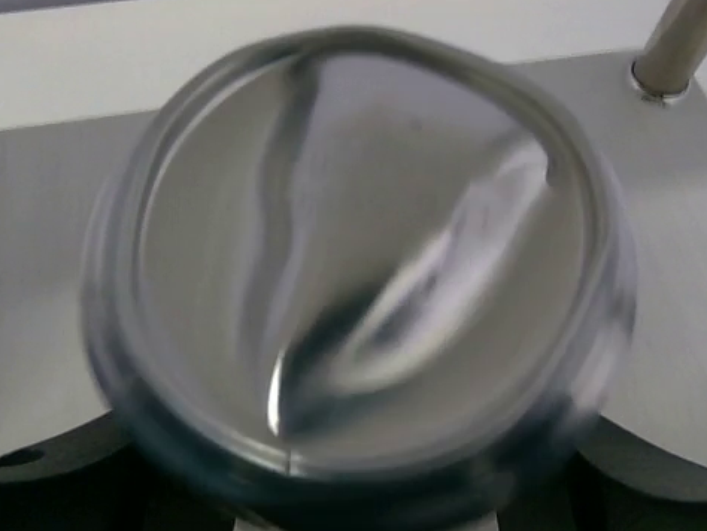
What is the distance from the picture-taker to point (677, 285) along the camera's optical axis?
20.9cm

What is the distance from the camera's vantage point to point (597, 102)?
0.247 meters

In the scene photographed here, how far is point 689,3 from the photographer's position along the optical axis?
0.697 feet

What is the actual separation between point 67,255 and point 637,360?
0.205 metres

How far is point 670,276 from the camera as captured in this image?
0.689 feet

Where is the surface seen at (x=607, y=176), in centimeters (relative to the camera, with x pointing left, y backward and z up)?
(-10.1, -22.6, 3.5)

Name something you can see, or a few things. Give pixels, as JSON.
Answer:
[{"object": "dark slim can", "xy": [354, 267]}]

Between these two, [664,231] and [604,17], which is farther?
[604,17]

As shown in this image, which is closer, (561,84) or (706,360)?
(706,360)

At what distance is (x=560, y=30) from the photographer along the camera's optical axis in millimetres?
354

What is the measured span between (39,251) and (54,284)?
0.051ft

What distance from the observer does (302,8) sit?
1.175 ft

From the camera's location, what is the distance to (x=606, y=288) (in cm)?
20.4

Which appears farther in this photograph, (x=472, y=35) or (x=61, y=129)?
(x=472, y=35)

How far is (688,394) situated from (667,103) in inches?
5.13

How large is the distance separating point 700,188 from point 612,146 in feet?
0.128

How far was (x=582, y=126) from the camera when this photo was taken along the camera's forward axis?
24.0 centimetres

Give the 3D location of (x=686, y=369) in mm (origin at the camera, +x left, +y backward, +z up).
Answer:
(-117, -194, -36)
